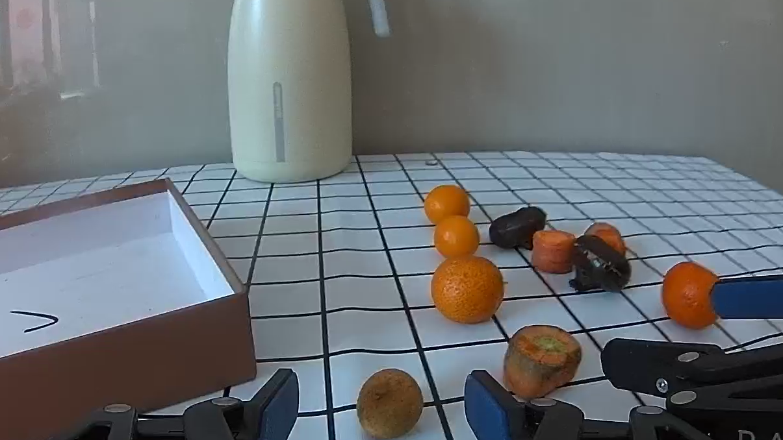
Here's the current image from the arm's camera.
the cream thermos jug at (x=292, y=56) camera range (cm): 43.7
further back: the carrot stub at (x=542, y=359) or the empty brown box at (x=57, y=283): empty brown box
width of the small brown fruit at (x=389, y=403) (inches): 1.0
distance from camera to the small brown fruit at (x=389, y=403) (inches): 7.1
